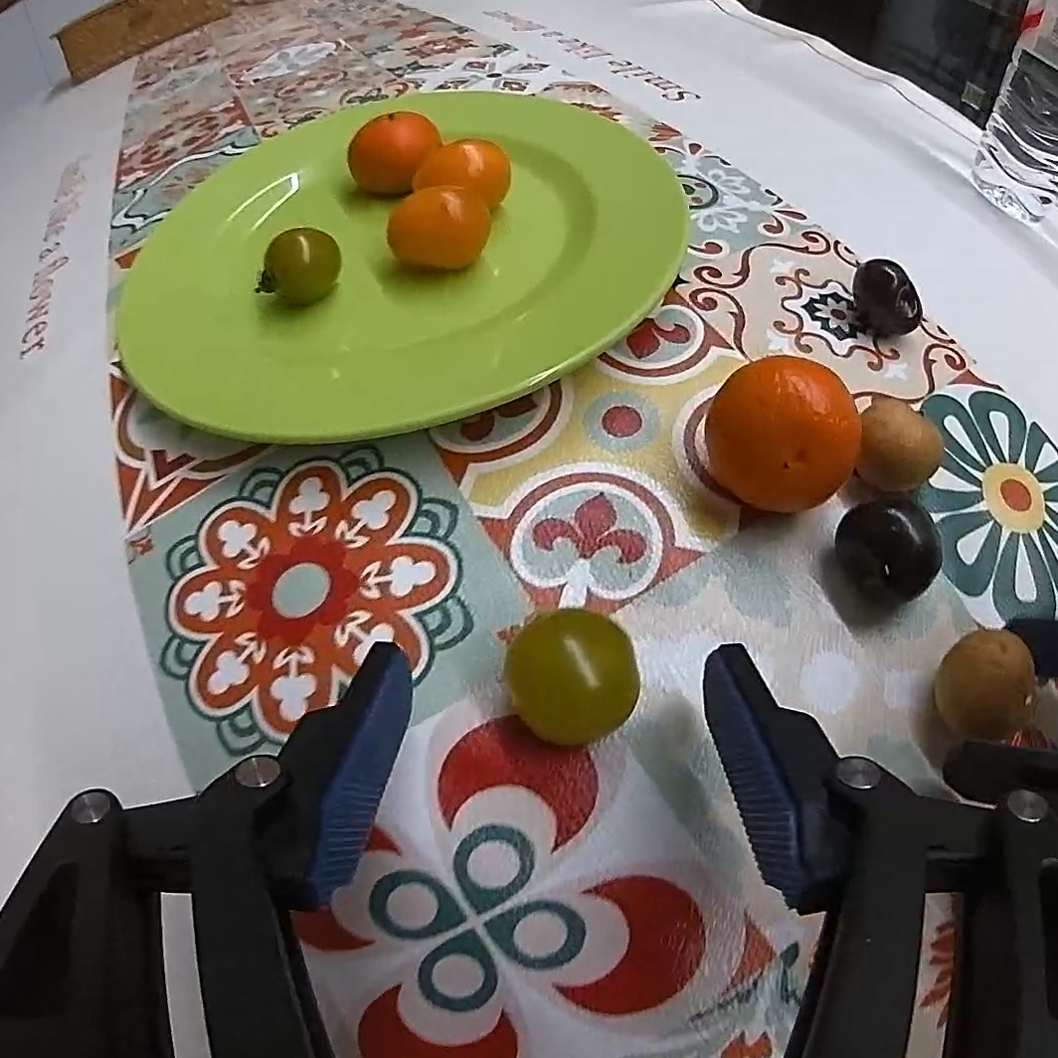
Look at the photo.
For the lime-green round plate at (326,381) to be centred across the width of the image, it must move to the right.
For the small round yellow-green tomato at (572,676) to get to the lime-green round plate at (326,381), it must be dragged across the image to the left.
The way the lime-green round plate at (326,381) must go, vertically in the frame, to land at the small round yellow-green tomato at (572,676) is down.
